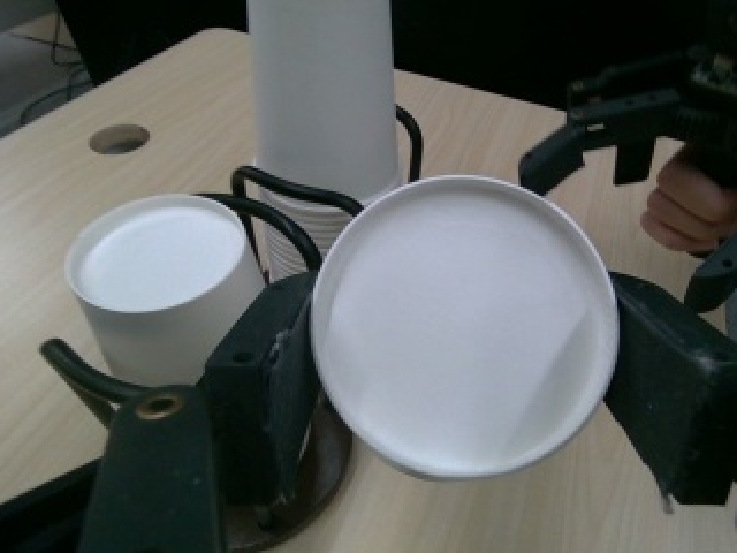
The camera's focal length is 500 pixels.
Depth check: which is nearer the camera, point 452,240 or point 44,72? Point 452,240.
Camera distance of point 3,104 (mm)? Around 1637 mm.
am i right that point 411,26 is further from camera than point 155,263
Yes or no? Yes.
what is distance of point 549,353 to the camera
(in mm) Around 83 mm.
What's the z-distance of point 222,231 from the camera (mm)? Around 172 mm.
